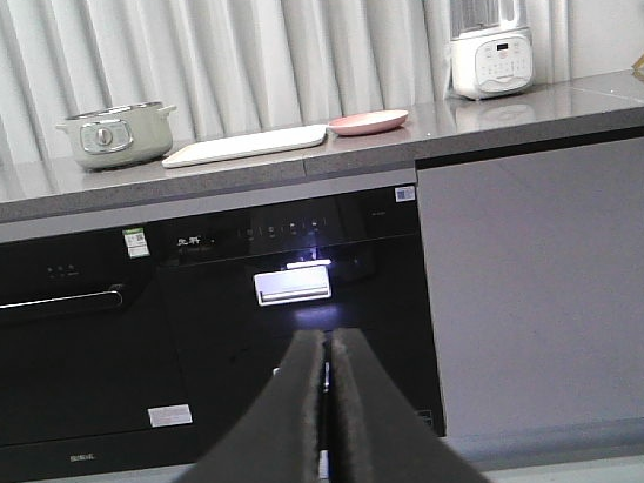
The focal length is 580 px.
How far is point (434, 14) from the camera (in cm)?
171.3
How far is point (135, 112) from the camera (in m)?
1.420
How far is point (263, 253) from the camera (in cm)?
128.2
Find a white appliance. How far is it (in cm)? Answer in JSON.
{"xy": [491, 46], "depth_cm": 152.6}
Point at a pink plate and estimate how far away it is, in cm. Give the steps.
Location: (393, 121)
Endpoints: (331, 129), (405, 117)
Apparent size = √((405 − 331)² + (129 − 117)²) = 75 px
Real size ≈ 17.4 cm
Depth = focal length × real size ÷ apparent size = 580 × 17.4 ÷ 75 = 134.6 cm
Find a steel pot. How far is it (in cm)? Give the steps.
Location: (113, 136)
Endpoints: (72, 144), (168, 126)
Apparent size = √((168 − 72)² + (144 − 126)²) = 98 px
Real size ≈ 23.1 cm
Depth = focal length × real size ÷ apparent size = 580 × 23.1 ÷ 98 = 136.7 cm
